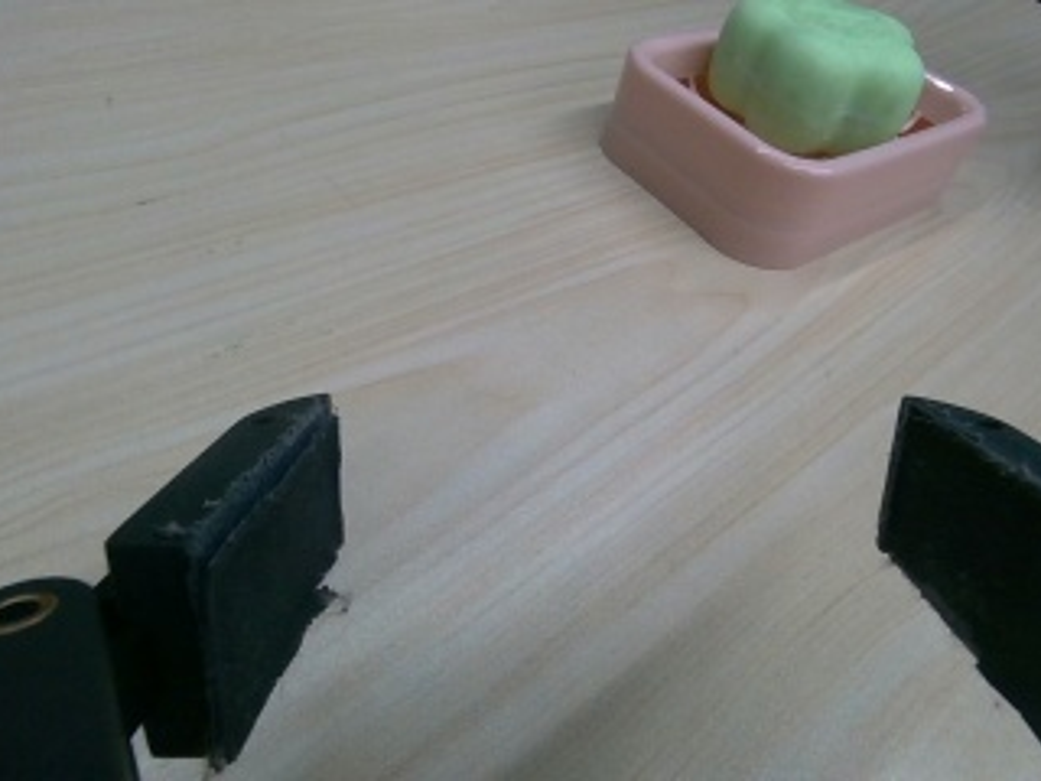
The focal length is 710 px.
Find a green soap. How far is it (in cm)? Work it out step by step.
Pixel: (814, 73)
Edge pixels: (710, 78), (922, 78)
Size in the image = 922 - 710 = 212 px
Physical size: about 6.4 cm
Depth = focal length * physical size / size in the image = 710 * 6.4 / 212 = 21.4 cm
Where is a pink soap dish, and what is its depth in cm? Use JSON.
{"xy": [775, 203], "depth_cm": 20.5}
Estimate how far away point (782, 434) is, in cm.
17.5
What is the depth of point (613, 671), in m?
0.130
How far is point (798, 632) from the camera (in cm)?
14.2
